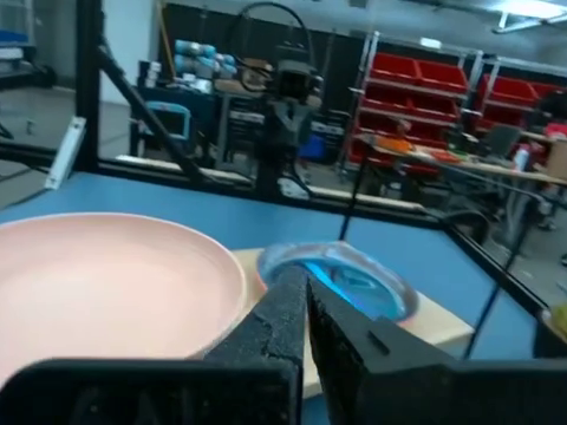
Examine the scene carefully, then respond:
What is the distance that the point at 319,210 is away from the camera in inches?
29.36

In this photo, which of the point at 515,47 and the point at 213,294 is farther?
the point at 515,47

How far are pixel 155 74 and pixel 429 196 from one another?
90.18 inches

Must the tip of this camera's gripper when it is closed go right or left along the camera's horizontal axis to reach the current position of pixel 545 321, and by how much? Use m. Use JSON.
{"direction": "right", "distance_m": 0.244}

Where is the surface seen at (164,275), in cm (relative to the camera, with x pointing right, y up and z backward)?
(-9.1, -4.8, -28.7)

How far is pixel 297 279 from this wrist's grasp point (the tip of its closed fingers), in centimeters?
1.1

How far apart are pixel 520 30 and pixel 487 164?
6.776 ft

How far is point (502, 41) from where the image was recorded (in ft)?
14.024

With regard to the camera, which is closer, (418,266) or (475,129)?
(418,266)

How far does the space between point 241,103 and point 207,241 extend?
33.6 cm

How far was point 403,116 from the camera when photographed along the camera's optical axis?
3.689 meters

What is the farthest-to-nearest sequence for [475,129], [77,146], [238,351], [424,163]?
1. [475,129]
2. [424,163]
3. [77,146]
4. [238,351]

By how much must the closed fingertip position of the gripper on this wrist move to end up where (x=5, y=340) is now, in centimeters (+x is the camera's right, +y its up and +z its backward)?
(-16.2, -5.3, -9.6)

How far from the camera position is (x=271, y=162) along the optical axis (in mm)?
735

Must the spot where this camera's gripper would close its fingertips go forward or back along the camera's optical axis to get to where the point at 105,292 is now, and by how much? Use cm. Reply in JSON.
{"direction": "forward", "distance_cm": 16.0}

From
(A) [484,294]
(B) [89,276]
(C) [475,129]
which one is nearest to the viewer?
(B) [89,276]

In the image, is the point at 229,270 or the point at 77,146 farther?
the point at 77,146

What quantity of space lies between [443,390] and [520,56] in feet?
17.177

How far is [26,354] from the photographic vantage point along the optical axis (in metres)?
0.200

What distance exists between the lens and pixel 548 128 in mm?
3730

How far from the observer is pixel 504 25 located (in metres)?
4.238

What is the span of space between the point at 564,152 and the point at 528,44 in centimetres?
174.3

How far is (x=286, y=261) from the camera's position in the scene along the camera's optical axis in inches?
15.96

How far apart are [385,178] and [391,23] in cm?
218.4

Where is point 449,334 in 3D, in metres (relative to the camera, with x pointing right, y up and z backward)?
(0.148, -0.109, -0.349)

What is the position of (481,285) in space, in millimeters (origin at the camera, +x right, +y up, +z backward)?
(286, -106, -569)

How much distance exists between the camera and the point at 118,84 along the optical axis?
669 millimetres
